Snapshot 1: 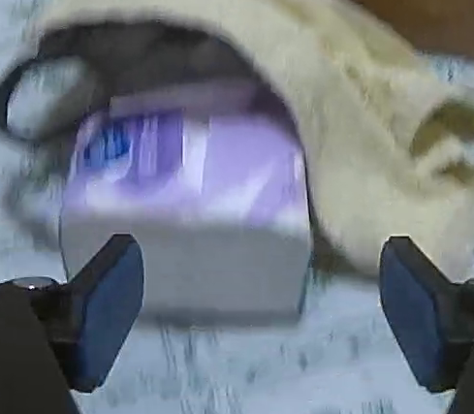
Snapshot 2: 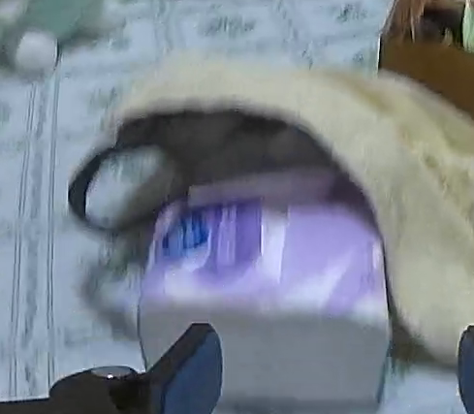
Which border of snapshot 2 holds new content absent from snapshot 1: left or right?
left
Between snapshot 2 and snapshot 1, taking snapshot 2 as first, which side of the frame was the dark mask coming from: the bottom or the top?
the bottom
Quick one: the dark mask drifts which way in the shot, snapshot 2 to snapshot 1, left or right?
left
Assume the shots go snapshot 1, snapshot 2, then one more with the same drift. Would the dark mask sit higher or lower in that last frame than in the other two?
lower
